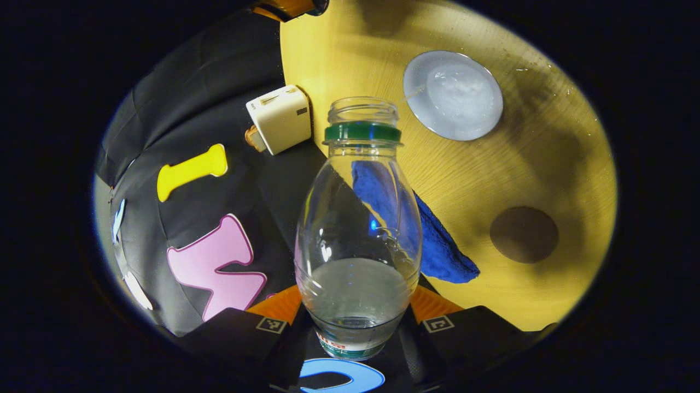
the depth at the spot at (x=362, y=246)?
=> ~6.5 centimeters
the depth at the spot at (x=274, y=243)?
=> ~37.5 centimeters
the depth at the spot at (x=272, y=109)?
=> ~31.0 centimeters
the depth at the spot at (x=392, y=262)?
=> ~6.7 centimeters
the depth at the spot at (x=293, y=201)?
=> ~42.1 centimeters
